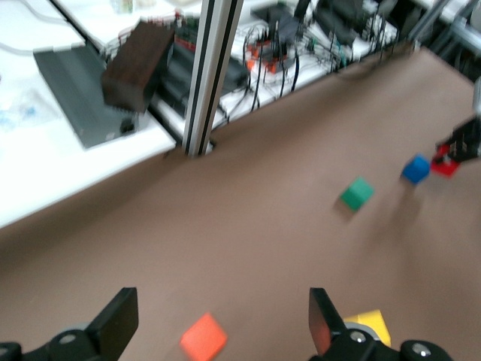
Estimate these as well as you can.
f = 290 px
Based on the image, is the green cube seen at <359, 191> more than 4 in across?
A. No B. Yes
A.
Is the block seen at <416, 169> too wide to fit between gripper fingers opened all the way to 1 in?
A. No B. Yes
B.
